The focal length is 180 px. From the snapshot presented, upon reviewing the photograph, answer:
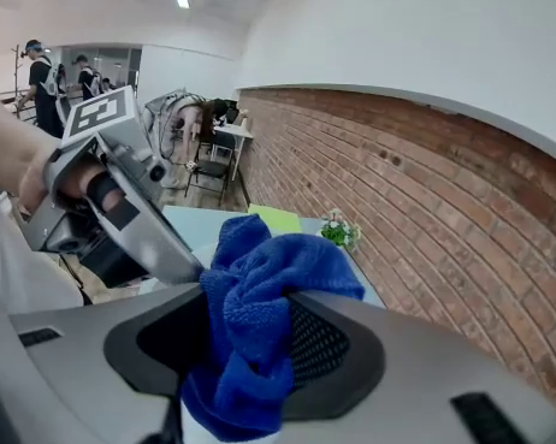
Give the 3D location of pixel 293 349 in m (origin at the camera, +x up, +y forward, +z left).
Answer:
(-0.065, 0.086, -0.009)

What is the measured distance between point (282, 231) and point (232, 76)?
14.684ft

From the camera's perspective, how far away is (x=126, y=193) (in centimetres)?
9.5

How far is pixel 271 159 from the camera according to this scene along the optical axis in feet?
5.720

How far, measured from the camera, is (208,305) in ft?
0.282

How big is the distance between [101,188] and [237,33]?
5.163 m

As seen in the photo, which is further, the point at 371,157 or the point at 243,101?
the point at 243,101

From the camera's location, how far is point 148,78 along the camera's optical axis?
278.2cm

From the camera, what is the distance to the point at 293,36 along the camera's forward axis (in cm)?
108.1

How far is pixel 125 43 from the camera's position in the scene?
6.781 ft

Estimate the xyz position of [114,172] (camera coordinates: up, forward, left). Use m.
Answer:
(0.033, 0.096, 0.116)

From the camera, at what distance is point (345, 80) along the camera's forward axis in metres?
0.663

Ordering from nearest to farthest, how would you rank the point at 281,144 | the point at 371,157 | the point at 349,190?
the point at 371,157 < the point at 349,190 < the point at 281,144

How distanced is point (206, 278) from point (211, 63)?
195.34 inches

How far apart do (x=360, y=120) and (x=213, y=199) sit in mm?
2007

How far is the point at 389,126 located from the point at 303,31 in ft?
3.488

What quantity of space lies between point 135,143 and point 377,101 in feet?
3.038

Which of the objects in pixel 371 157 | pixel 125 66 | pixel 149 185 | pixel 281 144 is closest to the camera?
pixel 149 185

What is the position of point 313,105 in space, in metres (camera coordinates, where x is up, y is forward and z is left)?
(0.796, 1.119, -0.270)

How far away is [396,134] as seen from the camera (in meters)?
0.622

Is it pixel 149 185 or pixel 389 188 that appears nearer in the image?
pixel 149 185

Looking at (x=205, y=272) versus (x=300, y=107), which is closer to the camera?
(x=205, y=272)

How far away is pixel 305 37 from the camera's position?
0.929m
